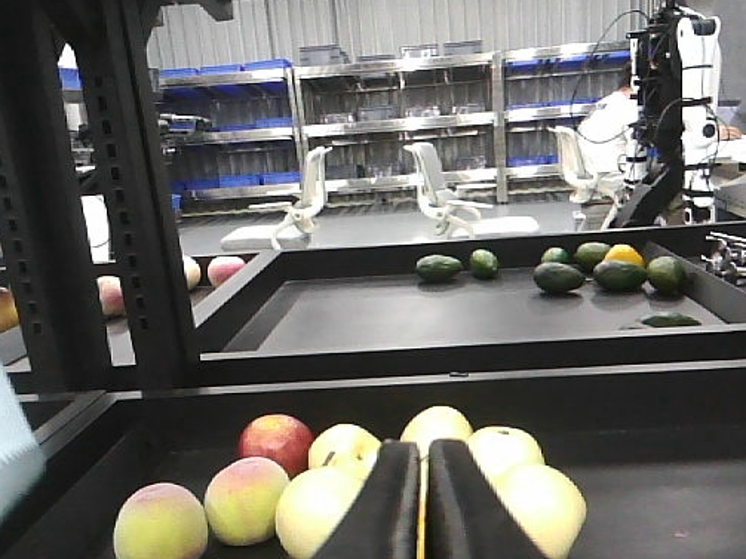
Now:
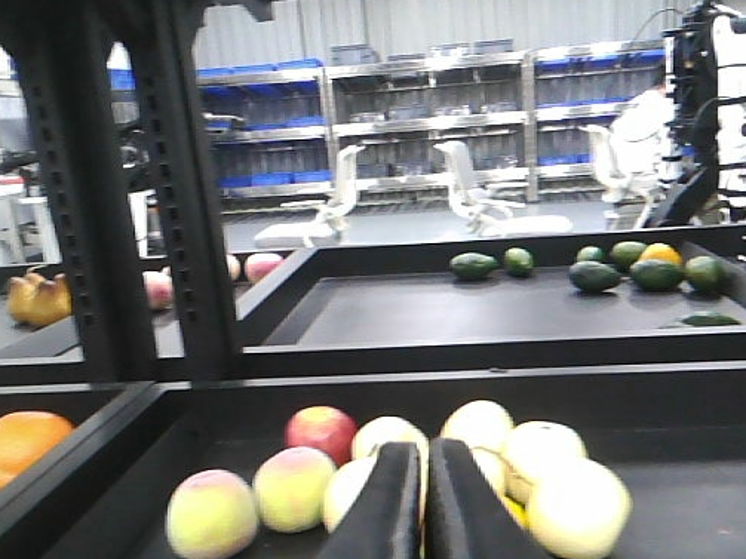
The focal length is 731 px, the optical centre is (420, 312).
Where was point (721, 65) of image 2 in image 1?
[685, 67]
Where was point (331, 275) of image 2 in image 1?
[295, 278]
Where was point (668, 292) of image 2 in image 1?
[630, 293]
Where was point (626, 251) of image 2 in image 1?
[590, 252]
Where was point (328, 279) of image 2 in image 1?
[292, 282]
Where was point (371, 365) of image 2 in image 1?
[331, 370]
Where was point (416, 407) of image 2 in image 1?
[374, 413]
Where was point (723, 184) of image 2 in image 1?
[686, 184]
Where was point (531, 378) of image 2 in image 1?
[491, 382]
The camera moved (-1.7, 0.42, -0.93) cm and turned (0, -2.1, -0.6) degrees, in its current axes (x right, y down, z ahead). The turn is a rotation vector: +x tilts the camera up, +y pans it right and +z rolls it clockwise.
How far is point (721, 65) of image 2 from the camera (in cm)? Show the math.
Match in image 1: (685, 67)
Lens distortion: small
With the camera's turn undone = (685, 67) rotated by (0, 2.1, 0.6) degrees = (718, 66)
Shift in x = 718 − 721 = -3 px, too small to triangulate
Depth by eye ≈ 220.4 cm
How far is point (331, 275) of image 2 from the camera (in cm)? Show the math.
Match in image 1: (295, 278)
Lens distortion: small
With the camera's turn undone = (295, 278) rotated by (0, 2.1, 0.6) degrees = (323, 277)
Shift in x = 323 − 331 = -8 px, too small to triangulate
Depth by eye ≈ 164.2 cm
